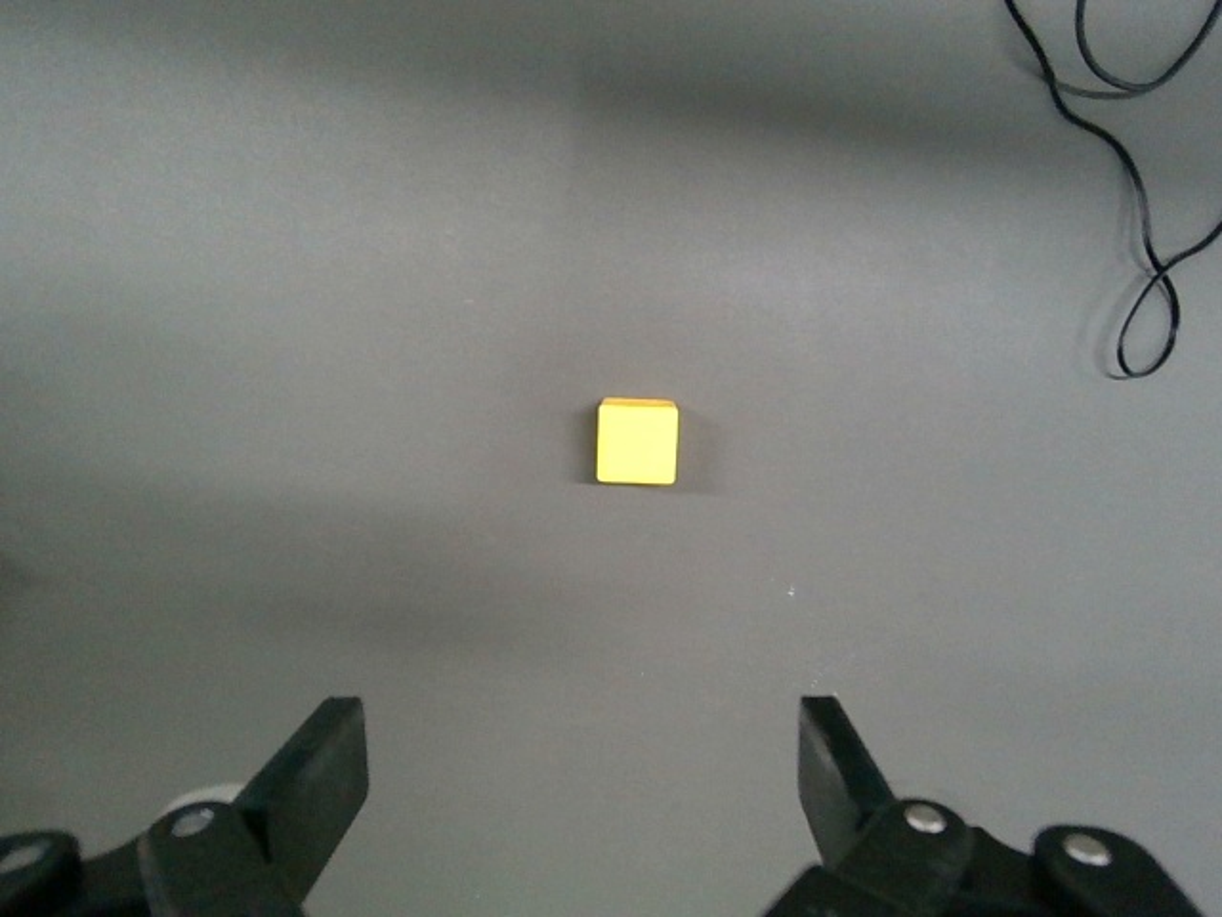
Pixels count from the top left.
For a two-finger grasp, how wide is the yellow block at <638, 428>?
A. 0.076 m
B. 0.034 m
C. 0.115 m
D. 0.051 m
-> D
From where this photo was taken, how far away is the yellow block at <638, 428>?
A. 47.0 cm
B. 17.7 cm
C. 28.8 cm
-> A
